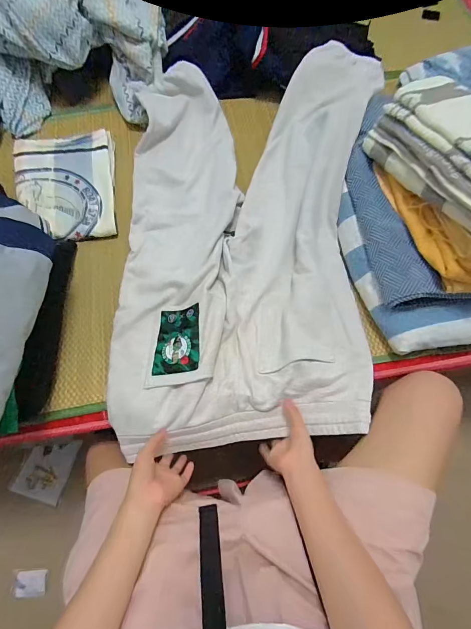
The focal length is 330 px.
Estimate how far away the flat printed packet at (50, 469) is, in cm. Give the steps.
Endpoints: (72, 439), (47, 505)
Physical span ≈ 19.6 cm
Span in the image = sqrt((72 - 47)^2 + (505 - 439)^2) = 71 px
Depth = focal length * physical span / span in the image = 330 * 19.6 / 71 = 91.1 cm
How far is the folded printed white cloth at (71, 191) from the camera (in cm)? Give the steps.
Endpoints: (76, 135), (76, 241)
Physical span ≈ 22.4 cm
Span in the image = 241 - 135 = 106 px
Depth = focal length * physical span / span in the image = 330 * 22.4 / 106 = 69.7 cm
